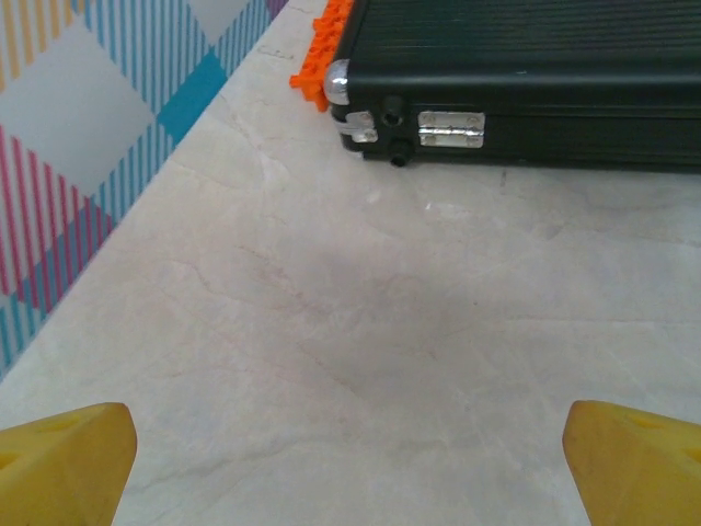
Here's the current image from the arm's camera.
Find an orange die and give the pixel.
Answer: I don't see the orange die anywhere in the frame.
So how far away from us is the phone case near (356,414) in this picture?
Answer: I can't see the phone case here.
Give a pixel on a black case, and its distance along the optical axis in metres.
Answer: (526,76), 0.187 meters
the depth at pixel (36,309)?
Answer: 0.314 meters
